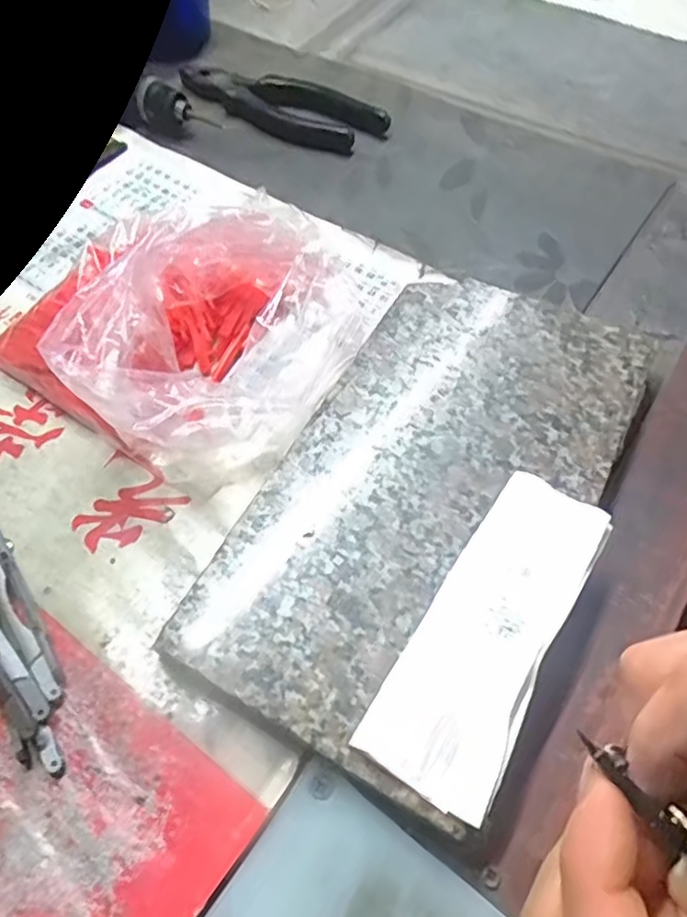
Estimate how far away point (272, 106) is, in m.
0.456
